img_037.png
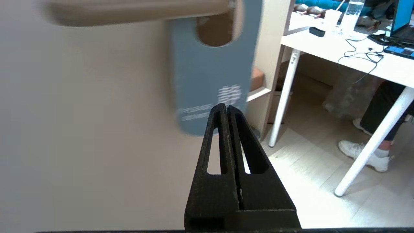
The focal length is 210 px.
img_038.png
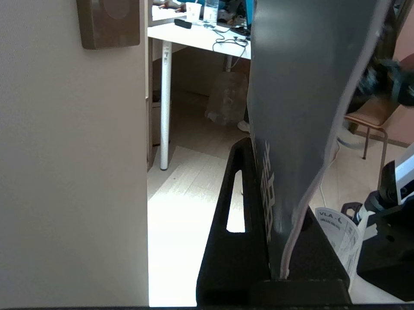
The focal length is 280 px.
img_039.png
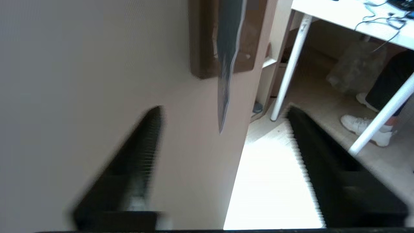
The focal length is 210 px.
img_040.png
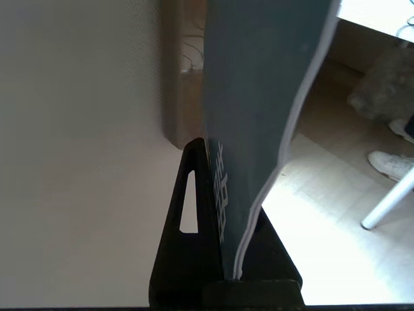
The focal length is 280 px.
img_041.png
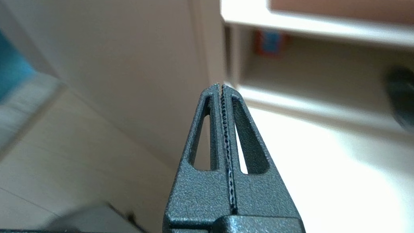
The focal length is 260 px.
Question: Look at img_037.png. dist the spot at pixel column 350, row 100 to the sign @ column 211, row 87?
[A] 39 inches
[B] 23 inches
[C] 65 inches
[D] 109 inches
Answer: C

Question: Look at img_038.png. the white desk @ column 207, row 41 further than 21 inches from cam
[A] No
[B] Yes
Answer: B

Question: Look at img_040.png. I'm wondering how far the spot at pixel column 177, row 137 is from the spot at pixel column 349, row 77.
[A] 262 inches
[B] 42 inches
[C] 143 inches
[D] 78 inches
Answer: D

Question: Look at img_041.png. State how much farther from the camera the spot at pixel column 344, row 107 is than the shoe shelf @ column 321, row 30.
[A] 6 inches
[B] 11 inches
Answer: B

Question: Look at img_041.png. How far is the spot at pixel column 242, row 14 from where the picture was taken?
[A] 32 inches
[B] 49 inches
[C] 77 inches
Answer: A

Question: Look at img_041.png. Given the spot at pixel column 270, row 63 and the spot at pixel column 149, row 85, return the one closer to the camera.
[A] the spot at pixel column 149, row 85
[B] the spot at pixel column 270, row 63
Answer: A

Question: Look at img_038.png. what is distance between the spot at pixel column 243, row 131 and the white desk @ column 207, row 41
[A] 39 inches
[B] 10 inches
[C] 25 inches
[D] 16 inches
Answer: A

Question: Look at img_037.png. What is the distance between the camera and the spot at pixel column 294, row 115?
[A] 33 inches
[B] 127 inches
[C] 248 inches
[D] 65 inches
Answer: D

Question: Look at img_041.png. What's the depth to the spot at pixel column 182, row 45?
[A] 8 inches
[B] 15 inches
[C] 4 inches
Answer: B

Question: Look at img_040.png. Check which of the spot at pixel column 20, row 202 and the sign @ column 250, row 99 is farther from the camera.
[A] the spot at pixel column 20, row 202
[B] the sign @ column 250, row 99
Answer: A

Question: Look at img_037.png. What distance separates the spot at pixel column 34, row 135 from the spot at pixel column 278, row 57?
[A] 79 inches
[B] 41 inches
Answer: B

